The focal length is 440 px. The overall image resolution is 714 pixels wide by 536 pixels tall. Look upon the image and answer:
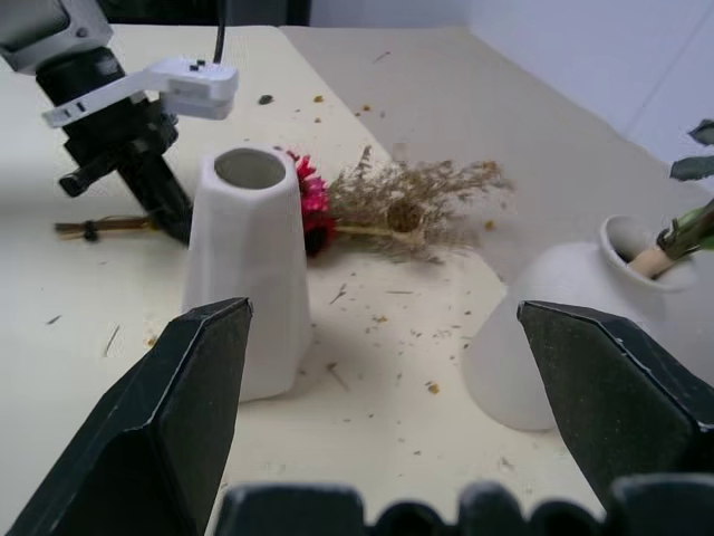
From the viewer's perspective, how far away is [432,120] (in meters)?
0.576

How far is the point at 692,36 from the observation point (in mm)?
536

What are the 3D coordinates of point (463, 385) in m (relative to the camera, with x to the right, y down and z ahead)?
(0.077, 0.083, 0.303)

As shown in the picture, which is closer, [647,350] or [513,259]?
[647,350]

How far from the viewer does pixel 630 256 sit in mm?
216

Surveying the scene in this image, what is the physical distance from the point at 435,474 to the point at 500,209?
0.947 feet

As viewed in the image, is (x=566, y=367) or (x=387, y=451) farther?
(x=387, y=451)

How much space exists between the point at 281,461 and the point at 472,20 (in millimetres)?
856

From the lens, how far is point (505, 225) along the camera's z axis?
0.442m

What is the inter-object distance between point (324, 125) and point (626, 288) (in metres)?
0.393

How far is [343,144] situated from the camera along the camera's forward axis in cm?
49.1

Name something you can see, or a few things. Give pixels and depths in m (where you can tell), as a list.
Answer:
- bottle vase (503, 360)
- cone vase (245, 269): 0.195 m

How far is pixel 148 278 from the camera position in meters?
0.314

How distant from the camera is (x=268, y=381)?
0.251m

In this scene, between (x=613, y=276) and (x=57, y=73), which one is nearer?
(x=613, y=276)

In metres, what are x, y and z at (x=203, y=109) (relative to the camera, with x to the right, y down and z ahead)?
(-0.091, -0.095, 0.269)

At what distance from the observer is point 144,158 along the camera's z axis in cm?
29.3

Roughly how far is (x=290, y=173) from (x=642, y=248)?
172mm
